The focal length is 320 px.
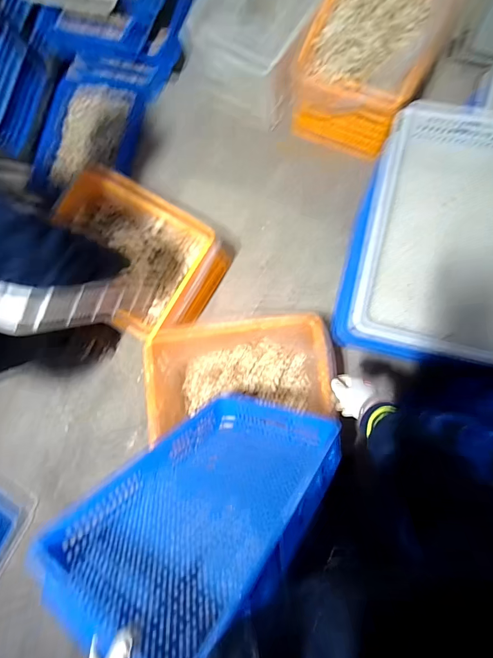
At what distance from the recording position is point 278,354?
4.161 feet

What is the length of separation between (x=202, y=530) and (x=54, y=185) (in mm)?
1690

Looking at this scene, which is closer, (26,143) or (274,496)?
(274,496)

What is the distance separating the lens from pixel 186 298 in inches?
45.02

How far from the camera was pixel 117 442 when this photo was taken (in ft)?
4.712

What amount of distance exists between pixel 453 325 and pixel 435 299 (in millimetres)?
80

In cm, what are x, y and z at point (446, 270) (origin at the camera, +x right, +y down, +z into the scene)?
(54.2, -16.2, 83.5)

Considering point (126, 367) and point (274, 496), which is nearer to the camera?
point (274, 496)

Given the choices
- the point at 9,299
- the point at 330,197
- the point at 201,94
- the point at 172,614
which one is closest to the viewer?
the point at 172,614

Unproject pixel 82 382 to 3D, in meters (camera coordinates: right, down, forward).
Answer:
(-0.737, 0.236, 1.464)

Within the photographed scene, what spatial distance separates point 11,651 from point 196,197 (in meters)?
2.113

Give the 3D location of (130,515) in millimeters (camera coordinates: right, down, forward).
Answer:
(-268, 431, 764)

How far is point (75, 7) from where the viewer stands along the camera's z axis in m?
1.277

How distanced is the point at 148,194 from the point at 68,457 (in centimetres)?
118.7

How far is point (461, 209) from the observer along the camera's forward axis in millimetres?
800

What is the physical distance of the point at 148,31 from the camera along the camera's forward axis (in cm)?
132.9

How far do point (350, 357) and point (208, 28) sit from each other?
1.413 m

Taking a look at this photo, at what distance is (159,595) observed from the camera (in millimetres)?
597

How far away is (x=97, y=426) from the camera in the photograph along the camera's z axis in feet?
4.761

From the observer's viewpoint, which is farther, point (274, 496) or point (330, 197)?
point (330, 197)

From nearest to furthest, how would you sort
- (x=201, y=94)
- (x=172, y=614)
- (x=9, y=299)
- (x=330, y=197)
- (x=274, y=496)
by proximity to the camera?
1. (x=172, y=614)
2. (x=9, y=299)
3. (x=274, y=496)
4. (x=330, y=197)
5. (x=201, y=94)

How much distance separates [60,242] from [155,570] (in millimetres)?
646

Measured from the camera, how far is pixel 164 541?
697 mm
